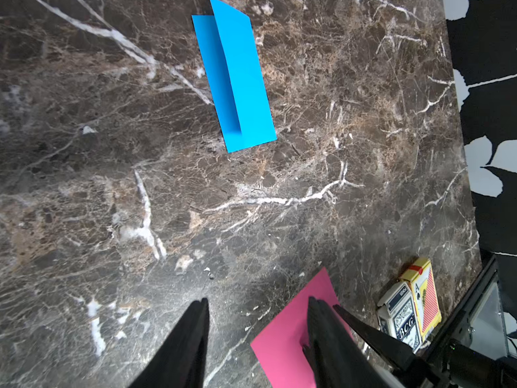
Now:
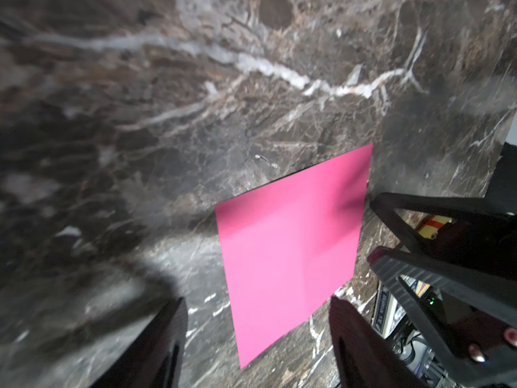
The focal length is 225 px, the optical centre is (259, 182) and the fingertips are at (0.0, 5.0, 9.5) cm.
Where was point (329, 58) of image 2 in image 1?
[294, 188]
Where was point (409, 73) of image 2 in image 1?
[343, 181]
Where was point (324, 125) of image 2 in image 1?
[299, 215]
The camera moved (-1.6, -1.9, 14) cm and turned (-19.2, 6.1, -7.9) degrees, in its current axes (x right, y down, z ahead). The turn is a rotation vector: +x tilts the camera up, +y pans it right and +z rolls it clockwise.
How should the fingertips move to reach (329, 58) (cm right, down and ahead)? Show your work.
Same point in image 1: (294, 188)
Lens distortion: small, but non-square pixels can throw off triangulation
Depth by eye ≈ 10.8 cm
Right of the camera ≈ 3.4 cm
Down from the camera ≈ -5.6 cm
Offset = (right, down, depth) - fingertips = (3.4, -5.6, 10.8) - (0.0, 5.0, 9.5) = (3.4, -10.6, 1.3) cm
Is that point where the fingertips would close? no
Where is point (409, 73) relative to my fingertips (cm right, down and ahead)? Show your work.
Same point in image 1: (343, 181)
Lens distortion: small
With the camera's turn undone = (343, 181) rotated by (19.2, -6.1, 7.9) degrees = (325, 115)
Disparity in x = 325 - 409 = -84 px
Pixels from centre = 325 - 259 = 66 px
Depth = (focal length × move right - pixels from centre × move ahead) / disparity = (225 × (-1.6) - 66 × 14) / (-84) = (-360 - 924) / (-84) = -1284 / (-84) = 15.3 cm
Right of the camera ≈ 10.3 cm
Down from the camera ≈ -6.9 cm
Offset = (right, down, depth) - fingertips = (10.3, -6.9, 15.3) - (0.0, 5.0, 9.5) = (10.3, -11.9, 5.8) cm
Is that point where the fingertips would close? no
